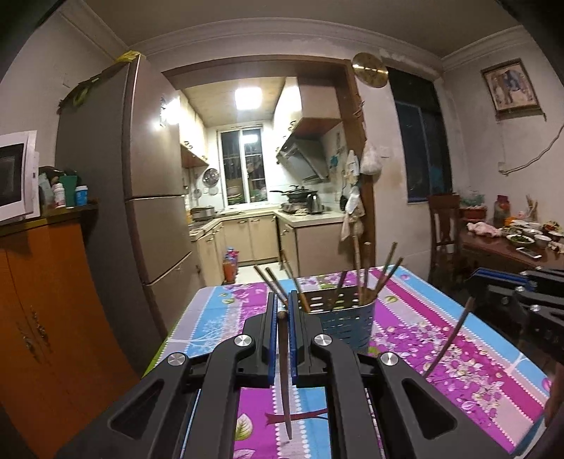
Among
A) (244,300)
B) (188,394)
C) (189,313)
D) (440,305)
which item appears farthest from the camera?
(244,300)

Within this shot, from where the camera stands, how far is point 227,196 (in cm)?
353.0

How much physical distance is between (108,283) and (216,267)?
1.557 meters

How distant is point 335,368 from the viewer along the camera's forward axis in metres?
0.064

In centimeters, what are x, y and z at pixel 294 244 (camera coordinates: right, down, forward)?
(11.2, 3.7, 190.1)

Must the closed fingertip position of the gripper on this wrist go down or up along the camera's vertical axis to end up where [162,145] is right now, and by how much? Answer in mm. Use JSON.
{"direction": "up", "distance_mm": 519}

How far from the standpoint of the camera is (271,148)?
3.462m

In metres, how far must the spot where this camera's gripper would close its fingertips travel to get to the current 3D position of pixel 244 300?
0.550

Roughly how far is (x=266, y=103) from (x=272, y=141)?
85.9 centimetres

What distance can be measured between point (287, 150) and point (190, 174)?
5.508 ft

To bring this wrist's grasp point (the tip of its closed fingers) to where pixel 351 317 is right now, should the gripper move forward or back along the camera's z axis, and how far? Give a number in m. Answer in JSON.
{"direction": "forward", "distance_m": 0.175}

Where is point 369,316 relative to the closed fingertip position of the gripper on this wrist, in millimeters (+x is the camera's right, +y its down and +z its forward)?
(140, 86, 181)

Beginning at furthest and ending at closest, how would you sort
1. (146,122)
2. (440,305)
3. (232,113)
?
(232,113), (146,122), (440,305)

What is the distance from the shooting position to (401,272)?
0.705 m

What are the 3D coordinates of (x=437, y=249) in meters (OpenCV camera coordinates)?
(1.476, 0.083, 1.673)

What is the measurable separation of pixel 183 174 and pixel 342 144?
2320 millimetres

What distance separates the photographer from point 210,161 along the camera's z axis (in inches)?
130.21

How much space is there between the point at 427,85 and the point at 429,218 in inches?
59.72

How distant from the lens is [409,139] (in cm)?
154.7

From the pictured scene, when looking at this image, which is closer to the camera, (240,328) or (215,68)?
(240,328)

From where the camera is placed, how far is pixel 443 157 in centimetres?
168.7

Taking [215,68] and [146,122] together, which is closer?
[146,122]

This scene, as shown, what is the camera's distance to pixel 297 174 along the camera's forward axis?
9.519 feet

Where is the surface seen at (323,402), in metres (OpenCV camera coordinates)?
(0.067, 0.256, 0.270)

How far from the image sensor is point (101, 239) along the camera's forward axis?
2.304 feet

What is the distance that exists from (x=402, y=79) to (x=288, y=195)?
185.2 centimetres

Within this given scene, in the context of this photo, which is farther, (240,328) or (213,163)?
(213,163)
